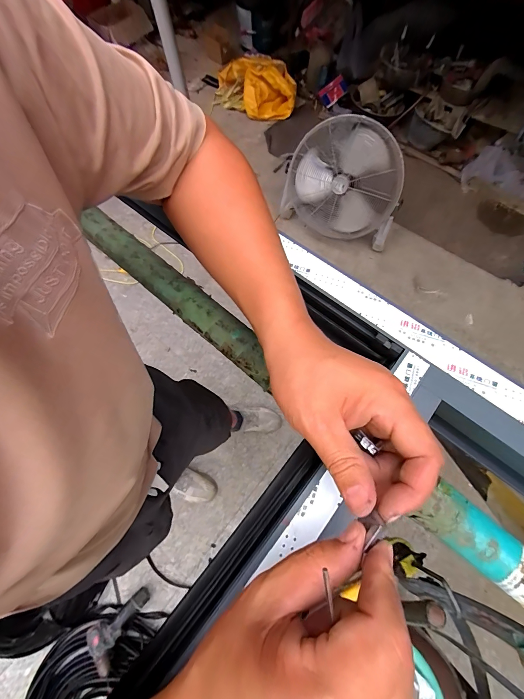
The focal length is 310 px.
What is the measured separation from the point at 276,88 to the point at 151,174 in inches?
92.63

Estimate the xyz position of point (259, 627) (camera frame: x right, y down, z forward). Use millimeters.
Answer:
(0, 138, 166)

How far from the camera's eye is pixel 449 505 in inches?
12.57

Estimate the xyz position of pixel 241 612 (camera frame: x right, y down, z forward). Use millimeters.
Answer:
(-10, 139, 176)

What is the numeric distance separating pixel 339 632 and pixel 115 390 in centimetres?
23.9

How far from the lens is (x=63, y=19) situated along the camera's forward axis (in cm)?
19.7

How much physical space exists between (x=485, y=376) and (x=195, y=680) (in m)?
0.308

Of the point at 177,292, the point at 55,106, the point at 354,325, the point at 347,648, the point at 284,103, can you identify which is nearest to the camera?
the point at 347,648

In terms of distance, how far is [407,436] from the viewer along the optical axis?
0.193 metres

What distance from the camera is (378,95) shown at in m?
1.914

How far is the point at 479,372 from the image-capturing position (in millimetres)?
290

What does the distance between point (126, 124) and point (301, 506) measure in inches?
13.22

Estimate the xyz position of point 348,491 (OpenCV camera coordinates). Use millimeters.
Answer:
(56, 88, 200)

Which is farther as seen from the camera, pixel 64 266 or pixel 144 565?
pixel 144 565

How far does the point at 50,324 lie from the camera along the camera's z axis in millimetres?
228

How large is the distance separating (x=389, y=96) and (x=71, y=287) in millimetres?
2481

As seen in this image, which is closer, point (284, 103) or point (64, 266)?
point (64, 266)

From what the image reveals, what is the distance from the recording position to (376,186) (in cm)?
140.9

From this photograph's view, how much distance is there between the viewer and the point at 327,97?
2079 millimetres

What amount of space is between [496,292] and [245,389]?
1.436m

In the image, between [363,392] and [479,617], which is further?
[479,617]

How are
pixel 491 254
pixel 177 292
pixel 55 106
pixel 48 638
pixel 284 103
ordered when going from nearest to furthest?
pixel 55 106, pixel 177 292, pixel 48 638, pixel 491 254, pixel 284 103

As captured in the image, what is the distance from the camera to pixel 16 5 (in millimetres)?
167
